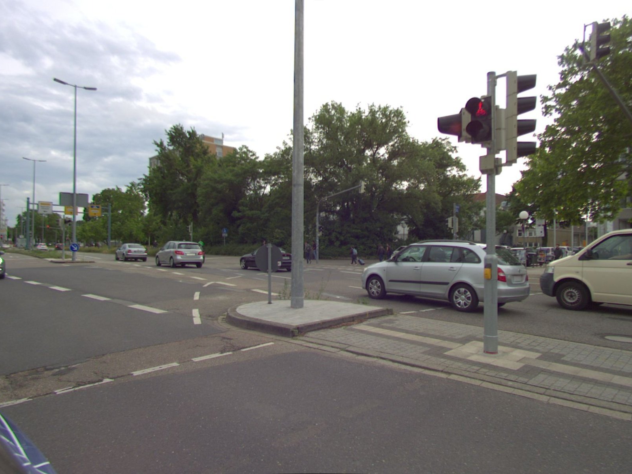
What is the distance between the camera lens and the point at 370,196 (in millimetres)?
41019

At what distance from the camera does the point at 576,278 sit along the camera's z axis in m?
8.94

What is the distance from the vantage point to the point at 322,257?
127 ft

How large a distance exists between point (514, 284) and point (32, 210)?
62.0 m

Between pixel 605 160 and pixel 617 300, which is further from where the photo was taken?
pixel 605 160

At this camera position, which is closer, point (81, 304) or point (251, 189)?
point (81, 304)

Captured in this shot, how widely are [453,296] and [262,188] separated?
3845cm

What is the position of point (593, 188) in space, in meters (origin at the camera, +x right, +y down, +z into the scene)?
(12.48, -2.14, 17.57)

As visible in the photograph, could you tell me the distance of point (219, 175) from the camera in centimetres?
4355

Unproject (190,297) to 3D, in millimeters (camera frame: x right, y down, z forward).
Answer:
(-3378, 1577, 10691)

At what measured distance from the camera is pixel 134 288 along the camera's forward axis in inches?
513

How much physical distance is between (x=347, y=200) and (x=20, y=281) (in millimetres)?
26439

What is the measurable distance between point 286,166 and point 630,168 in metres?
34.7

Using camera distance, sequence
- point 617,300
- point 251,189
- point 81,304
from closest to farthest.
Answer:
point 617,300 → point 81,304 → point 251,189

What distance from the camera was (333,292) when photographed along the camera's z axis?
12200 mm

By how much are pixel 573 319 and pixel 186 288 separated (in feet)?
34.9

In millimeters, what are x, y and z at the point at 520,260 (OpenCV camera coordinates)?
(4017, 456, 7686)

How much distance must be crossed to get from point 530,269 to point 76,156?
99.1 ft

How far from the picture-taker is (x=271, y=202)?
142 ft

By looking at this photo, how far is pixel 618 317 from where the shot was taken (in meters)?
8.63

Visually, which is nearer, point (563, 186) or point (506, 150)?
point (506, 150)

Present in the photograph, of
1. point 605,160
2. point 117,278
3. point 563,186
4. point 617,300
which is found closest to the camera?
point 617,300

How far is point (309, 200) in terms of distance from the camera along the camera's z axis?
39436 millimetres
